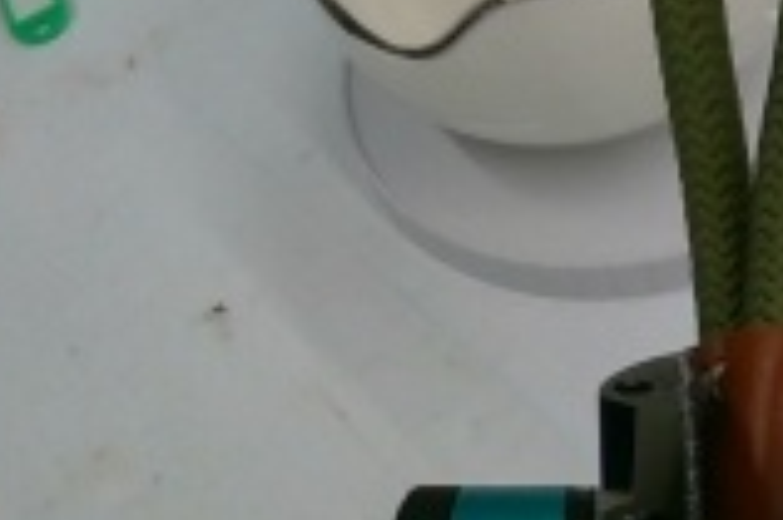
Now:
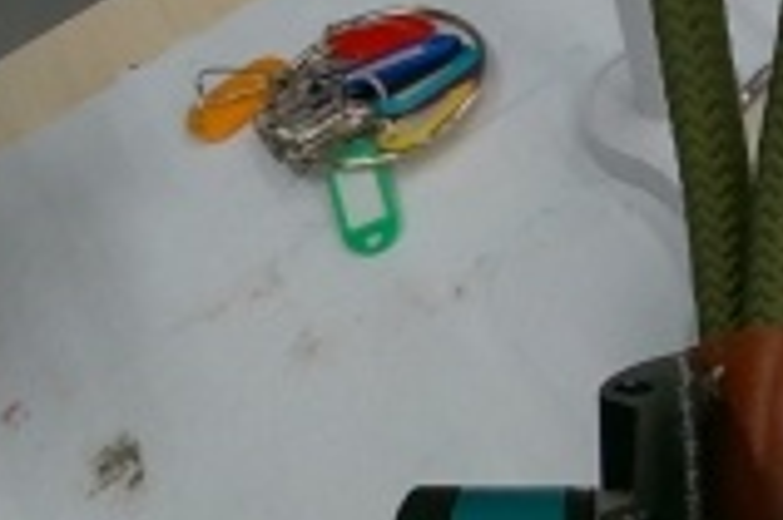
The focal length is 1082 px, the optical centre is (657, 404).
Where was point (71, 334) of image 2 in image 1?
out of view
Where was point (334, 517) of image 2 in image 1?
[5, 284]
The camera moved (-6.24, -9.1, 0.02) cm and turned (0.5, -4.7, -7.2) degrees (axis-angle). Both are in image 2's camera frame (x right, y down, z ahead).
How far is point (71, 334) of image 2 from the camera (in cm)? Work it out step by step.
In image 1: out of view, so can't triangulate
Depth by eye ≈ 38.8 cm
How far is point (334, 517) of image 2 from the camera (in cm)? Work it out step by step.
In image 1: (5, 284)
Lens distortion: small
With the camera's turn undone = (5, 284) rotated by (-0.5, 4.7, 7.2) degrees = (139, 227)
Shift in y = 227 − 517 = -290 px
Pixels from centre = 227 − 404 = -177 px
Depth = (focal length × move down − pixels from centre × move ahead) ÷ shift = (1082 × (-9.1) − (-177) × 0.02) ÷ (-290) = (-9846.2 − (-3.54)) ÷ (-290) = -9842.66 ÷ (-290) = 33.9 cm
